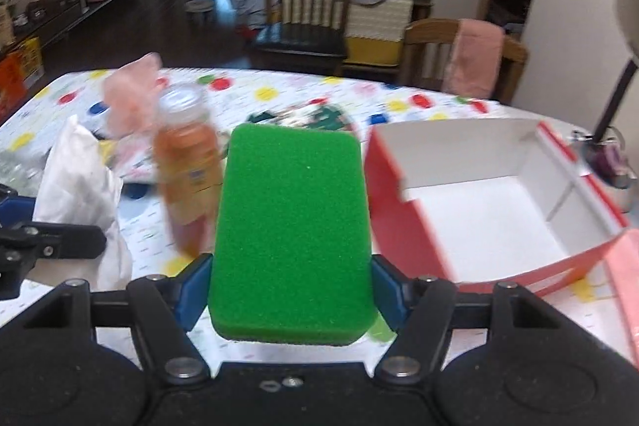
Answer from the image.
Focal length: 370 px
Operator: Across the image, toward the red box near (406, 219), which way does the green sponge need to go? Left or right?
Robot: right
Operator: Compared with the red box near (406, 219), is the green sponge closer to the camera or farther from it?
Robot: closer
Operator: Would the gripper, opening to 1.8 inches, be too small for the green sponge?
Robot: yes
